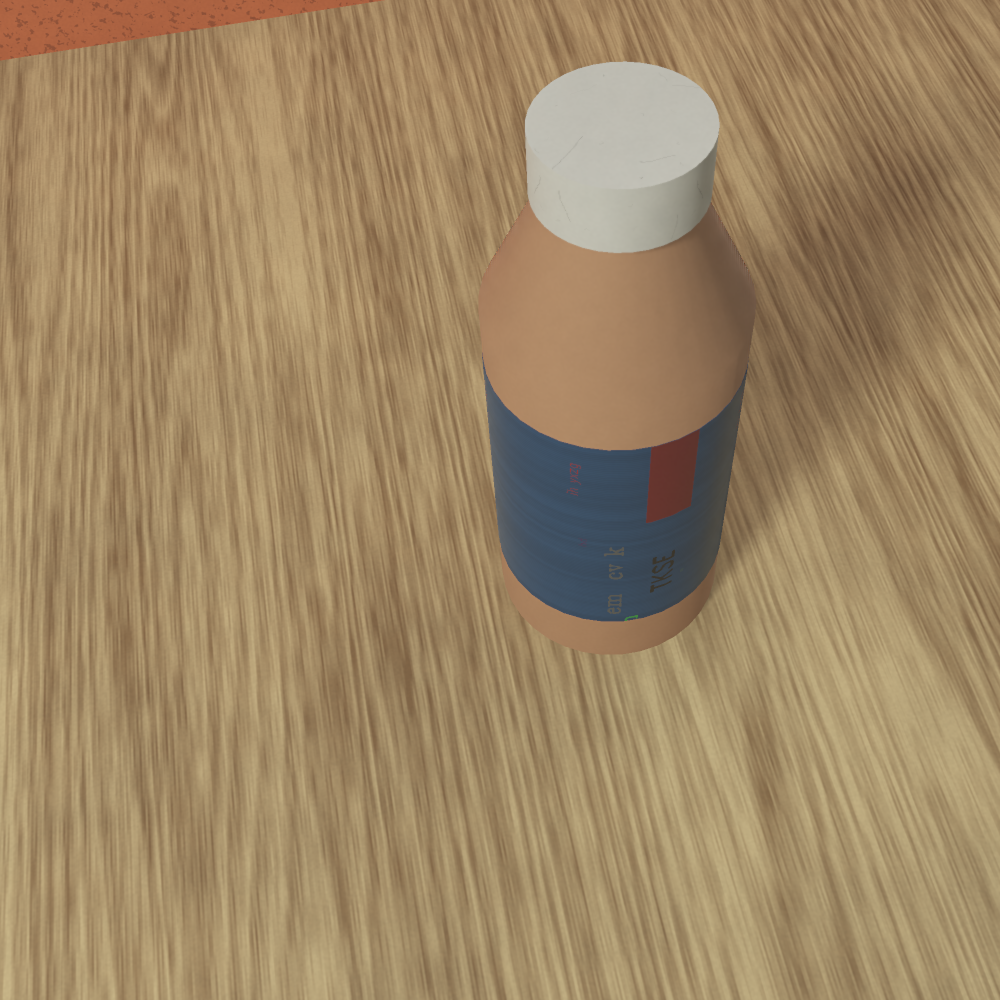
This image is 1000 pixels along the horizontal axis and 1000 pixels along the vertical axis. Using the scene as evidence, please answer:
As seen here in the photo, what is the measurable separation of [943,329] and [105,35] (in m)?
0.279

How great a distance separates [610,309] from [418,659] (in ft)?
0.367

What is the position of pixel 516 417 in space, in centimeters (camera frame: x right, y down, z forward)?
(0.3, -1.5, 23.8)

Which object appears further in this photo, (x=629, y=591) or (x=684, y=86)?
(x=629, y=591)

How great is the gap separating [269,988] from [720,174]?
0.823 feet

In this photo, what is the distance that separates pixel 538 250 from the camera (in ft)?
0.708

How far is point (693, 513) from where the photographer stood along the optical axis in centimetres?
25.7

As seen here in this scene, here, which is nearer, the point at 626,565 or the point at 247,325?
the point at 626,565

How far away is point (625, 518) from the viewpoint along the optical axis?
9.82 inches

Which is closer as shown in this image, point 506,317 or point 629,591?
point 506,317

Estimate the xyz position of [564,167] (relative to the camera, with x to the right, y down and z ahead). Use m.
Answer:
(0.010, -0.050, 0.199)

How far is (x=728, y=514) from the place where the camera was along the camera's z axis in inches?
12.35

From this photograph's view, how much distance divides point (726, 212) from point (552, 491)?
157mm

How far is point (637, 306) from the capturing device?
213 millimetres

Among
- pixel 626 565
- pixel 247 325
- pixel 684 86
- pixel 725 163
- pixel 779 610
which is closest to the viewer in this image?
pixel 684 86

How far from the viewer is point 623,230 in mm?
202

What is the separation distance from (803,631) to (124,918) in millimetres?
156

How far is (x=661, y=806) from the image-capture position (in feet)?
0.896

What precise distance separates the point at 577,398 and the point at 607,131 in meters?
0.044

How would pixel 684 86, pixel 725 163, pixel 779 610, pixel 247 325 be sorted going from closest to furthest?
pixel 684 86 < pixel 779 610 < pixel 247 325 < pixel 725 163

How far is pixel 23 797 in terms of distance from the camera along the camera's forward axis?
28.1 centimetres

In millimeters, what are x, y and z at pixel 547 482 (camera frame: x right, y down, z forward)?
(9, -3, 246)

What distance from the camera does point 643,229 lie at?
0.665 ft
